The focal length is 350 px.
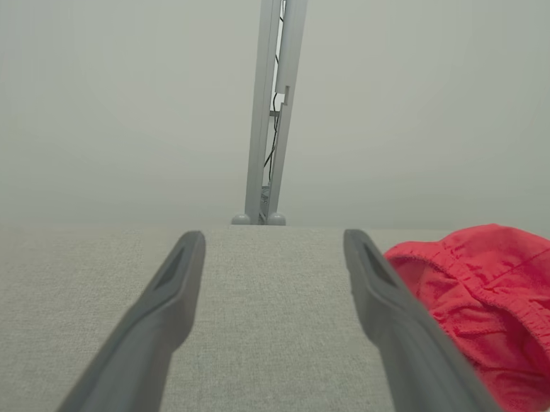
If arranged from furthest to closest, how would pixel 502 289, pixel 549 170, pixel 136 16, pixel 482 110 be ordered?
pixel 549 170
pixel 482 110
pixel 136 16
pixel 502 289

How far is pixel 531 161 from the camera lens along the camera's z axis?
2.404ft

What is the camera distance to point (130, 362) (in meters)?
0.063

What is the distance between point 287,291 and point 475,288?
0.482 ft

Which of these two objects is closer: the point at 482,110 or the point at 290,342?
the point at 290,342

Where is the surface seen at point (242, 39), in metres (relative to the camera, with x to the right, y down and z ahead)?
(-0.052, -0.270, 0.572)

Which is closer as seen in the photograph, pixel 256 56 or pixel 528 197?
pixel 256 56

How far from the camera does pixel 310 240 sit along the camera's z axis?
0.405 metres

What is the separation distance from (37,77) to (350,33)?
1.688 feet

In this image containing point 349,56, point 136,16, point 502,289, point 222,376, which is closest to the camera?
point 222,376

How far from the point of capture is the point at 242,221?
716 millimetres

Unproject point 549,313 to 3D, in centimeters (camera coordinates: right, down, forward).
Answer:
(17.5, 6.9, 21.3)

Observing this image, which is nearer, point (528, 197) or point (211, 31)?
point (211, 31)

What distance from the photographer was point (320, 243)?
395 millimetres

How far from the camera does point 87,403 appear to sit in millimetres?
55

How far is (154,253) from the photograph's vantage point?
34.3 cm

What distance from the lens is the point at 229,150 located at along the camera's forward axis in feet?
2.129

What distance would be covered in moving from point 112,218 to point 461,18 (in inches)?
28.80

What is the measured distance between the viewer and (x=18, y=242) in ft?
1.118

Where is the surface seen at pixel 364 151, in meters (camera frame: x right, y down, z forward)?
(0.177, -0.108, 0.689)

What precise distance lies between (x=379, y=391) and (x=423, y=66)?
587 millimetres

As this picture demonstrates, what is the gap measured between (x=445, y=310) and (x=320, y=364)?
97 millimetres

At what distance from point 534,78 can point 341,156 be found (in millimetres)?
397
